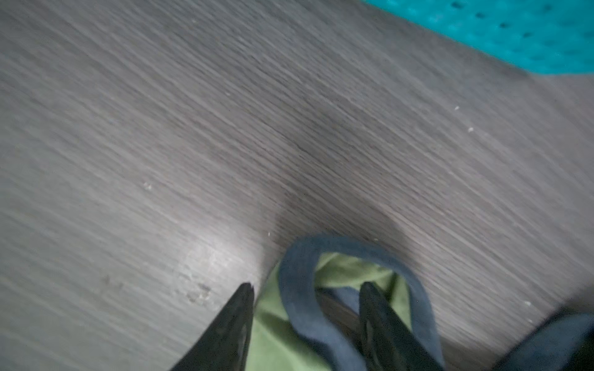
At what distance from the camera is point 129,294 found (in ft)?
0.399

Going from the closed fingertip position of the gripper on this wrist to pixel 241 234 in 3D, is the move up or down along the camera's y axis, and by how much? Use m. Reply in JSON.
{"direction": "up", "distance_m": 0.021}

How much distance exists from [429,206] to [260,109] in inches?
4.50

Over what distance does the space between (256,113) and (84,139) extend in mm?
92

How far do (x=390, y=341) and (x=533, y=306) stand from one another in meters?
0.158

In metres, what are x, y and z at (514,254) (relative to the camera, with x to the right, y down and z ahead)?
(0.140, 0.046, 0.136)

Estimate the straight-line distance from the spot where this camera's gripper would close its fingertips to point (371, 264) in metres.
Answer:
0.048

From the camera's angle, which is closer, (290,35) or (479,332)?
(290,35)

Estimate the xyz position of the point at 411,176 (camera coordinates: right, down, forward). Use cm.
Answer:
(6.7, -0.1, 12.5)

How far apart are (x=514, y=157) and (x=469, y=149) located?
0.100ft

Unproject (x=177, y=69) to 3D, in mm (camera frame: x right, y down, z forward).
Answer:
(-65, -54, 109)

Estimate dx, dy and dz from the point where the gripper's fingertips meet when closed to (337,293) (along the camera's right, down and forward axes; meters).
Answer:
(0.023, 0.012, 0.029)

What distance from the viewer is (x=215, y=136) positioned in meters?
0.114

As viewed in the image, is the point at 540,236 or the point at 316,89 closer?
the point at 316,89

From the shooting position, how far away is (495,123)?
0.124m

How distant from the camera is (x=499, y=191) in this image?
13.0cm

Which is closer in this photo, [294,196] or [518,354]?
[294,196]

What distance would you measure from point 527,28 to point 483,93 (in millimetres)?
34

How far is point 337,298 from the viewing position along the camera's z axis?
125 mm

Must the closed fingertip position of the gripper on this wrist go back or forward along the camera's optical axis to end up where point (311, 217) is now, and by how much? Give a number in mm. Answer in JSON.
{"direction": "forward", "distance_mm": 30}

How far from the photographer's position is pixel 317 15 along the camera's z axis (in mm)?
111

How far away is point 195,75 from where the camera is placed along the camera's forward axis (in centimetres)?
11.0

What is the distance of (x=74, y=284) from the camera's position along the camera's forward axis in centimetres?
11.9

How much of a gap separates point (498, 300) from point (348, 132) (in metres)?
0.147

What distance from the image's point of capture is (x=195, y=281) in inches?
4.85
